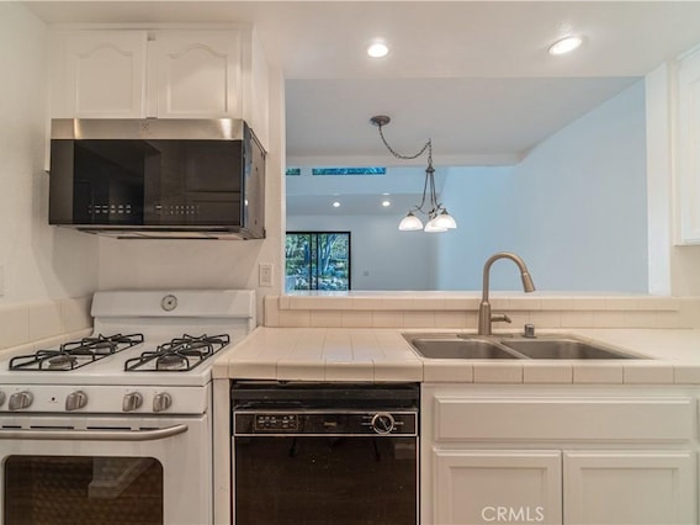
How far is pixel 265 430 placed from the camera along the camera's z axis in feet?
3.47

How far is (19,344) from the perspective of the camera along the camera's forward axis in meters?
1.22

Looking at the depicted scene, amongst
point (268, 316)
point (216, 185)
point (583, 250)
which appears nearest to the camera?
point (216, 185)

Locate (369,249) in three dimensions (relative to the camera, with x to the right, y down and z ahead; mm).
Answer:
(463, -325, 9080)

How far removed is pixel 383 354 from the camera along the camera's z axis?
1219 millimetres

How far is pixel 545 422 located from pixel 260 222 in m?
1.28

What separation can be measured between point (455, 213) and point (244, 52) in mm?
6172

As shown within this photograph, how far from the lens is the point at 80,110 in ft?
4.40

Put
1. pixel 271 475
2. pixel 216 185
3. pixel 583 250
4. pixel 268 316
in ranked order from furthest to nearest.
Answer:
pixel 583 250, pixel 268 316, pixel 216 185, pixel 271 475

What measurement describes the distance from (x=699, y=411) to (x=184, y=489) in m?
1.52

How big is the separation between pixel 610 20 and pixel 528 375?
54.7 inches

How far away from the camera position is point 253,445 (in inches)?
41.6

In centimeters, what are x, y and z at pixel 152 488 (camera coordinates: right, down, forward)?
(-57, 65, 102)

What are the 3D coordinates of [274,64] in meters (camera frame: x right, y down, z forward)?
(-0.36, -0.93, 1.70)

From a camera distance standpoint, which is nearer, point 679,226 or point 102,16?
point 102,16

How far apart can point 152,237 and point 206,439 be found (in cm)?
97

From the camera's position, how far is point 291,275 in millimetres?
9222

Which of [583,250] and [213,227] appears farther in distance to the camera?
[583,250]

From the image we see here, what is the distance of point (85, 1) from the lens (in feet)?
4.22

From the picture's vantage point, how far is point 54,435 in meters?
0.97

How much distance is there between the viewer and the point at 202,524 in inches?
40.1

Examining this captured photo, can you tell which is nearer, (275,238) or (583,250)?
(275,238)

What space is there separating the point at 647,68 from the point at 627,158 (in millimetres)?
991
